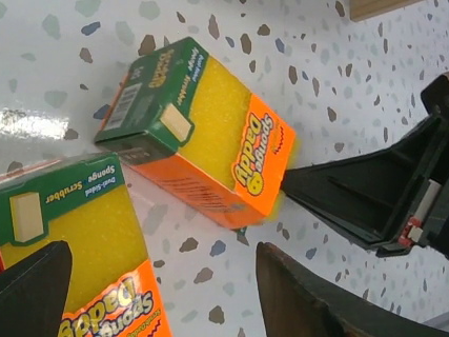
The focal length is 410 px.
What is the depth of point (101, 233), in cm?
20.8
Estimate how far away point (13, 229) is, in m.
0.18
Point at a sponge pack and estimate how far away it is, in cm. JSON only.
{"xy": [183, 121], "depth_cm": 23.8}
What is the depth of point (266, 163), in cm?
28.1
